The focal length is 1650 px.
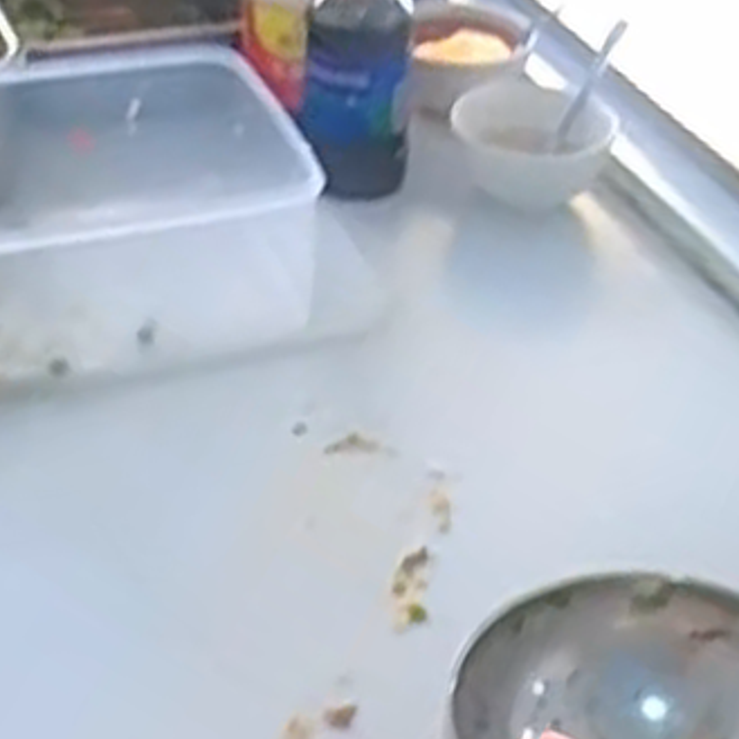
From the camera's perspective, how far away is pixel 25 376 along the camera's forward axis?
915 millimetres

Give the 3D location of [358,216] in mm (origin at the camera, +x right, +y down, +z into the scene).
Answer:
(-7, -102, 1117)

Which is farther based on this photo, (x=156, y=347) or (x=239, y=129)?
(x=239, y=129)

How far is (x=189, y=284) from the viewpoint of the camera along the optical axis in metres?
0.94

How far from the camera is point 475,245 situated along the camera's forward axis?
1122mm

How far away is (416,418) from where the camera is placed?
962 mm

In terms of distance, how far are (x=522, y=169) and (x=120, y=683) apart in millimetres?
426

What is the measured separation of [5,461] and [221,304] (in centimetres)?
15.1

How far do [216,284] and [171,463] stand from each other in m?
0.12

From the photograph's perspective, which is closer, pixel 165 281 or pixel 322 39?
pixel 165 281

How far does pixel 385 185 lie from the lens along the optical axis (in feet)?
3.65

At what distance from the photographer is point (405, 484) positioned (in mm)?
858

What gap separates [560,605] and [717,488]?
216mm

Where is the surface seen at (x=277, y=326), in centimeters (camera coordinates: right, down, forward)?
(-5.3, -2.5, 96.9)

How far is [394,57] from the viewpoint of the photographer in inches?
42.22

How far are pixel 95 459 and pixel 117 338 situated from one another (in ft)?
0.26

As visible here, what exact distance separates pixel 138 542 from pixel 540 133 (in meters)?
0.39

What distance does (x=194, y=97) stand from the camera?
1078 millimetres

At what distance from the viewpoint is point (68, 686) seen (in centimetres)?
101.1

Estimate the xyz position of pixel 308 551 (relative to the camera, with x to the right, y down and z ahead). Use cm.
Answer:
(-3.2, 9.7, 87.9)
